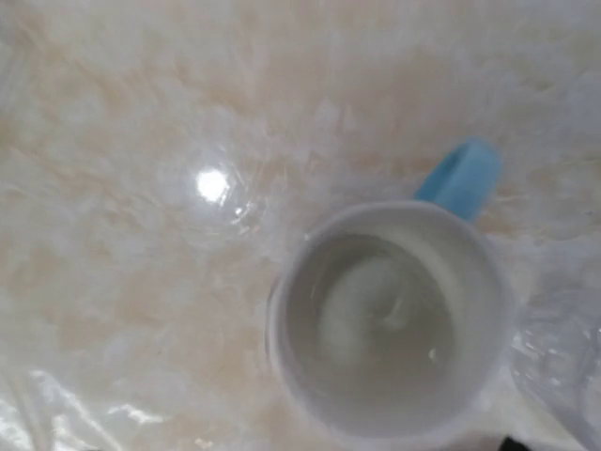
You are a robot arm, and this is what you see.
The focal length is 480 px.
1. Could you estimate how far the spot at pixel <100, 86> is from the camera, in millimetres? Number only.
261
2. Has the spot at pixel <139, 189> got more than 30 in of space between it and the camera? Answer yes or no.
no
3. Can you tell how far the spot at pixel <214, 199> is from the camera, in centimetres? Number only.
26.0
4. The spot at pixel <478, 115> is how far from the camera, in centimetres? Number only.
26.3
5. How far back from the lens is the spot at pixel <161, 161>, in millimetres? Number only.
261
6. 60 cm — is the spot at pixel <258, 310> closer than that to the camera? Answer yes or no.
yes
